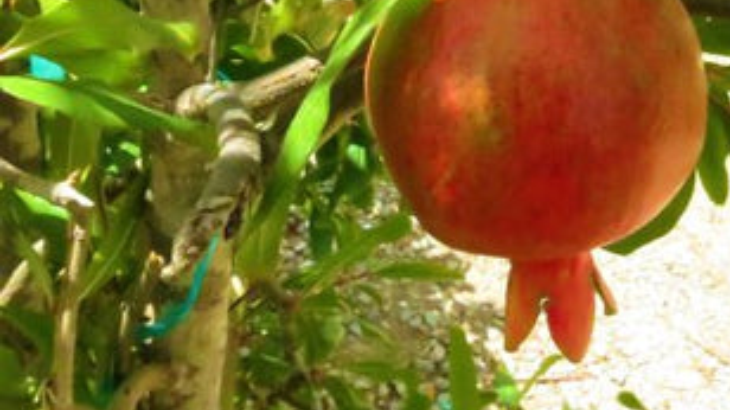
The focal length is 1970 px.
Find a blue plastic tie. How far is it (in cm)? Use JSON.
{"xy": [186, 304], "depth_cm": 53.3}
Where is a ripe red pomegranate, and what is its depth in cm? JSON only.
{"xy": [536, 112], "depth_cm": 44.5}
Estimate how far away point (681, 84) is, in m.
0.465
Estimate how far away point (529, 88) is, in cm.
44.6
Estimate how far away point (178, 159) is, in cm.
58.5
